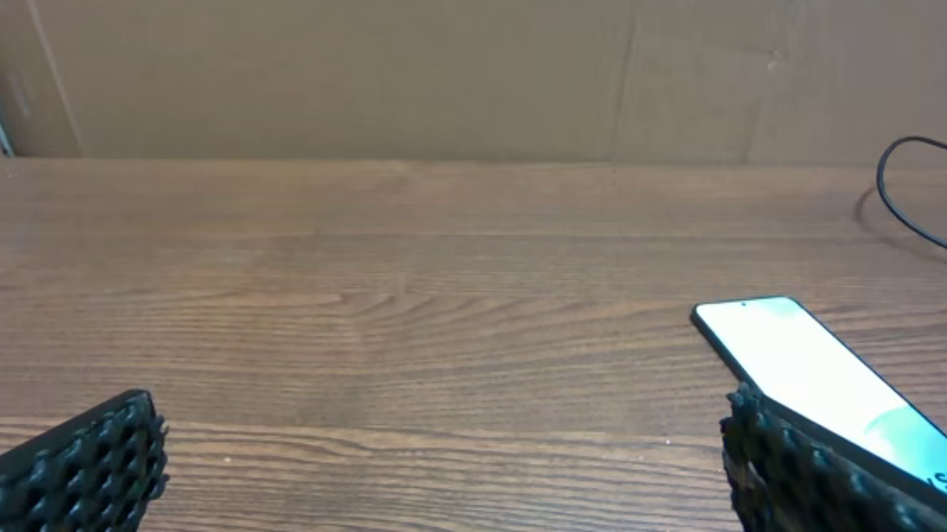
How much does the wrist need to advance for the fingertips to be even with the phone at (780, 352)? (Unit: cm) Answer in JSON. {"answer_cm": 19.8}
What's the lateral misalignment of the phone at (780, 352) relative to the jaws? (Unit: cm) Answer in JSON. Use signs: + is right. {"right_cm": 21.6}
